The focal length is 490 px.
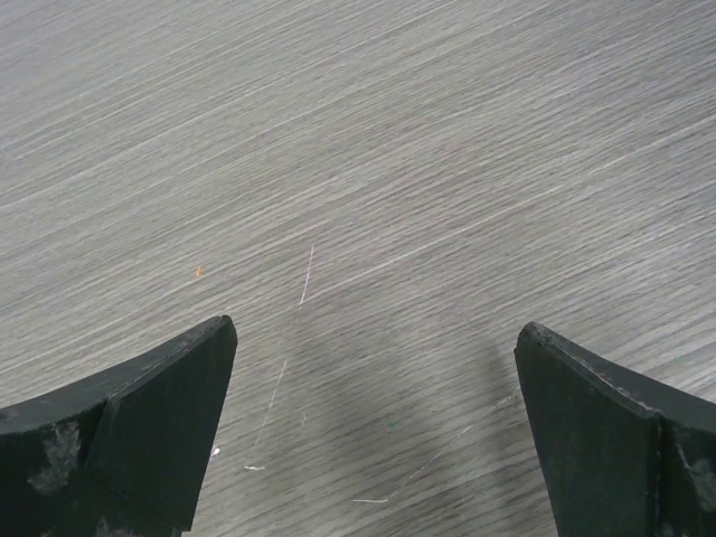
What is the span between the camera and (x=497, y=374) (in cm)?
17.9

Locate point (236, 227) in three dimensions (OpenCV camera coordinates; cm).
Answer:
(-5.8, -1.9, 23.5)

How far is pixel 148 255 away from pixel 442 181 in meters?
0.145

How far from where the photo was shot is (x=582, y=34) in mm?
234

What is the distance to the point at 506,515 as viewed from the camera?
0.525 ft

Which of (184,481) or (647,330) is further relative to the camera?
(647,330)

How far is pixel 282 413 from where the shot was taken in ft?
0.632

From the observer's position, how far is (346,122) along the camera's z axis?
0.245 m

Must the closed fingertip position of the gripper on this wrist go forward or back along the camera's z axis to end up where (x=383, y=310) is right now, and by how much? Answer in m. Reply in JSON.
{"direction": "forward", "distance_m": 0.051}

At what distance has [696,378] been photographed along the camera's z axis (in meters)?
0.163

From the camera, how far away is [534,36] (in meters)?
0.240

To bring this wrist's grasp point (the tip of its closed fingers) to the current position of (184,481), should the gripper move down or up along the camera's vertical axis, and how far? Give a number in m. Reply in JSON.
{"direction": "down", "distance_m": 0.031}

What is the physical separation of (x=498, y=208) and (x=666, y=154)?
74 mm

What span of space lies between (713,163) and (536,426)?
0.146 metres

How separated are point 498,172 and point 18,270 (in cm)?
24.5

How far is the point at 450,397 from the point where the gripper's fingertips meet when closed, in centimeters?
5.2

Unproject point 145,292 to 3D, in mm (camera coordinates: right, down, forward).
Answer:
(-99, 11, 231)

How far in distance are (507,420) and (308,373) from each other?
7.9 cm

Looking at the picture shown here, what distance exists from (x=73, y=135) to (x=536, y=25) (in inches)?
10.41

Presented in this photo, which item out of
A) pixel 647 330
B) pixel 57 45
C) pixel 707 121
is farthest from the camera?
pixel 57 45

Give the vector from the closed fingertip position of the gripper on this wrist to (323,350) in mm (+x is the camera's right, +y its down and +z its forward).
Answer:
(-18, 14, 50)

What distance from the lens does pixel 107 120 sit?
0.942 ft

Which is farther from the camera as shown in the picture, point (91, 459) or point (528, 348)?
point (528, 348)

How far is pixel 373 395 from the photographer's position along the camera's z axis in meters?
0.187

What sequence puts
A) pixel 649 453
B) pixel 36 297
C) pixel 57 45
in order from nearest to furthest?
1. pixel 649 453
2. pixel 36 297
3. pixel 57 45

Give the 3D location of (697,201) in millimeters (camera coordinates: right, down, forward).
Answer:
(137, -27, 188)

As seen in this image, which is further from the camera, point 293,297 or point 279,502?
point 293,297
